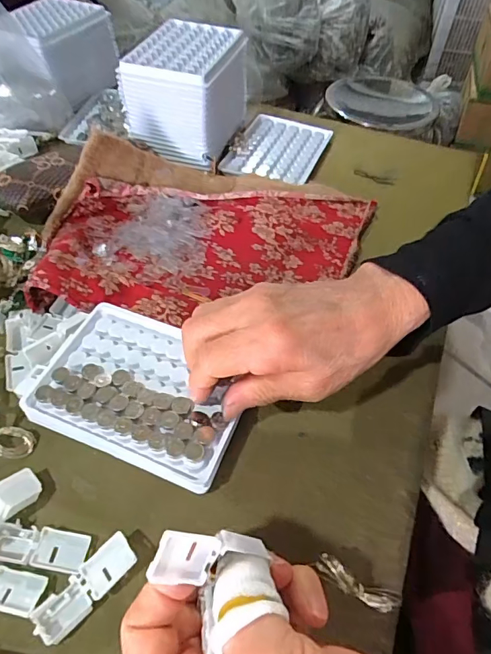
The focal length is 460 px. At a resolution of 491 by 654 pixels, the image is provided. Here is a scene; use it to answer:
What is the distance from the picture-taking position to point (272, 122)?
0.55 meters

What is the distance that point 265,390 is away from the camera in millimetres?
267

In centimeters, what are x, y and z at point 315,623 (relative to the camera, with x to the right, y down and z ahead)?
(2.8, 12.0, 18.9)

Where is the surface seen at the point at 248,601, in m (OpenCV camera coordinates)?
(0.001, 0.096, 0.163)

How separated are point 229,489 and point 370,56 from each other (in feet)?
5.31

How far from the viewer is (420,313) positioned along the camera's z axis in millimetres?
262

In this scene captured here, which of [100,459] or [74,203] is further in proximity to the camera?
[74,203]

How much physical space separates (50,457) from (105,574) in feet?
0.27

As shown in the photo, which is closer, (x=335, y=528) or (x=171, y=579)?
(x=171, y=579)

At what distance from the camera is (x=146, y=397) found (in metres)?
0.29

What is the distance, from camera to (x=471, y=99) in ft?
4.88

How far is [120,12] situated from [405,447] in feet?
5.53

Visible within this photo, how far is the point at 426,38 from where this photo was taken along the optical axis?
2.27 meters

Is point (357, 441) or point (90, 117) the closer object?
point (357, 441)

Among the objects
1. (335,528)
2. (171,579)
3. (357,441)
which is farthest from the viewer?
(357,441)

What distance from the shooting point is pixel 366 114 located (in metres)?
1.05

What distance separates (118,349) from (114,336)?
12 mm

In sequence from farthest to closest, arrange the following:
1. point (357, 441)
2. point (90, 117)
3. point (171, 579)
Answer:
point (90, 117), point (357, 441), point (171, 579)

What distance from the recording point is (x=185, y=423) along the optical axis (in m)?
0.28

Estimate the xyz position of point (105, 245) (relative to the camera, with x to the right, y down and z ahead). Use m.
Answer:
(-0.122, -0.071, 0.395)

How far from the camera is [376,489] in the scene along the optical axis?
0.29 m

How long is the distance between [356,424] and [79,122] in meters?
0.46

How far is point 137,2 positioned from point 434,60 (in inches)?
63.98
